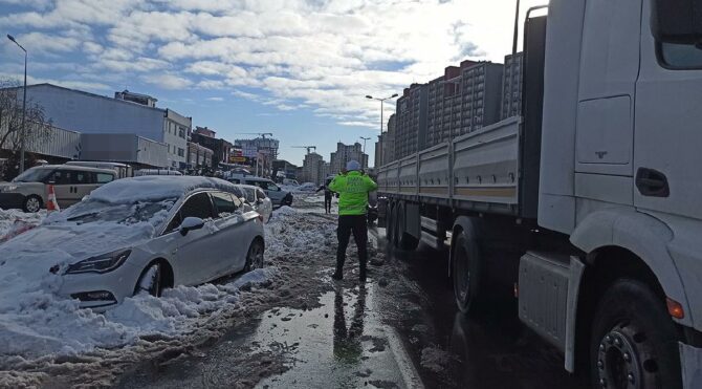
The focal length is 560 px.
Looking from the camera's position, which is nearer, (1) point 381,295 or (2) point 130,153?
(1) point 381,295

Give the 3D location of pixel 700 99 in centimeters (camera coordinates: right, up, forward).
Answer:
(167, 46, 266)

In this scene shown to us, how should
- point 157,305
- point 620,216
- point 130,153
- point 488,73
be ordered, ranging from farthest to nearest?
point 130,153
point 488,73
point 157,305
point 620,216

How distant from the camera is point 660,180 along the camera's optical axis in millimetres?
2955

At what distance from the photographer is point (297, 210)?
3109cm

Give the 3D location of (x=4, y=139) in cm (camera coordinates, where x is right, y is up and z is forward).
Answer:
(-2260, 356, 3628)

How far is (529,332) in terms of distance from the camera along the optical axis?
20.2 feet

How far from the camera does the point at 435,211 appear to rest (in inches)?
379

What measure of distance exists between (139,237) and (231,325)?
1453 millimetres

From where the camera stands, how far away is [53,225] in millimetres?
6848

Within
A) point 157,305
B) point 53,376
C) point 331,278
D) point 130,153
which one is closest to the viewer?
point 53,376

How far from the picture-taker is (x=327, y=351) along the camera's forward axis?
5.26 metres

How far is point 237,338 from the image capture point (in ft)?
18.3

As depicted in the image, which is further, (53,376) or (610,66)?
(53,376)

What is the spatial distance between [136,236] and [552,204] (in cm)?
444

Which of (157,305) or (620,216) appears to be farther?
(157,305)

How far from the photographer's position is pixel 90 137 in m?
54.3

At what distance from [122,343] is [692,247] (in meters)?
4.53

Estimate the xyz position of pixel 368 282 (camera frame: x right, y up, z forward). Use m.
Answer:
(0.28, -1.42, 8.98)

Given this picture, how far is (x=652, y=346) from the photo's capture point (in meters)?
2.85

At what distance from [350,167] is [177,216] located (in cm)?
340

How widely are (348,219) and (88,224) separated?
4.02 m

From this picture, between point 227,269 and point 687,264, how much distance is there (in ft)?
20.9
